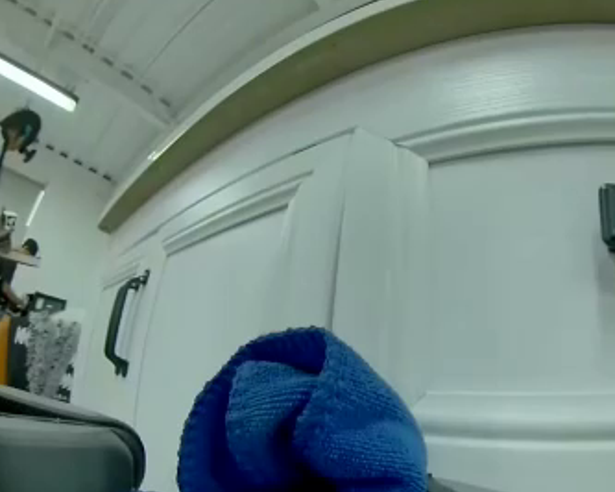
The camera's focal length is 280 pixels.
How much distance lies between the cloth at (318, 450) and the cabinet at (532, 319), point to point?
~0.096 m.
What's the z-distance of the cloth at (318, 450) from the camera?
~0.063 m.
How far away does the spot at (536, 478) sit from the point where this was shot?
~0.051 m.
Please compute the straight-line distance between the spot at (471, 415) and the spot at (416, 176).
~0.126 m.
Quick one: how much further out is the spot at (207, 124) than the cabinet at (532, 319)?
~0.272 m.
